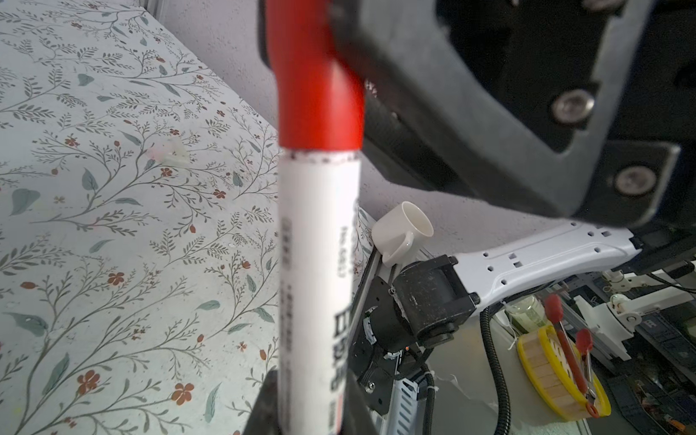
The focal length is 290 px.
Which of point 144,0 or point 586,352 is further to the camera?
point 586,352

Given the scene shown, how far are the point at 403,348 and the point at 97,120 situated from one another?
50.7cm

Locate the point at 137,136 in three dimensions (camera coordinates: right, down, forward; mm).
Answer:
(-299, -109, 374)

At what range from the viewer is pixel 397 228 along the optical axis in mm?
542

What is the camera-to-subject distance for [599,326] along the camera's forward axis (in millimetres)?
1016

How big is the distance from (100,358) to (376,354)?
31.1 centimetres

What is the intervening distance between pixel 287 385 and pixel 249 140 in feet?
1.76

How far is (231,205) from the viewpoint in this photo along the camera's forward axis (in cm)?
40.8

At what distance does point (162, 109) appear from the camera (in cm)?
43.8

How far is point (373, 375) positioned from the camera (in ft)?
1.23

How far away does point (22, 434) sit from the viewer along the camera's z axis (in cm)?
16.6

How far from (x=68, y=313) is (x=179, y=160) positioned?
0.23 meters

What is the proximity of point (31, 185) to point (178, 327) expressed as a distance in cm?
20.4

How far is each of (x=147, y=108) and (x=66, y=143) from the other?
143mm

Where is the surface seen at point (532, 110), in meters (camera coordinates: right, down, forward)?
(0.045, -0.025, 0.078)

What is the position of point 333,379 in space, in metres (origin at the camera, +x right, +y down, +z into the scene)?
(-0.004, 0.034, 0.064)

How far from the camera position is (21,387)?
17.7 cm

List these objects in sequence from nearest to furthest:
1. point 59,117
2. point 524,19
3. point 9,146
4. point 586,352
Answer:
point 524,19, point 9,146, point 59,117, point 586,352

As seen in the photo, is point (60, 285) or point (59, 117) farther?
point (59, 117)

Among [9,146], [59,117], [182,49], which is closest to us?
[9,146]

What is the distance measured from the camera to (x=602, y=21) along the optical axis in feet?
0.23

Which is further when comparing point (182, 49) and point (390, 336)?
point (182, 49)

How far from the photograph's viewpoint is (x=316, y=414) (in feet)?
0.21
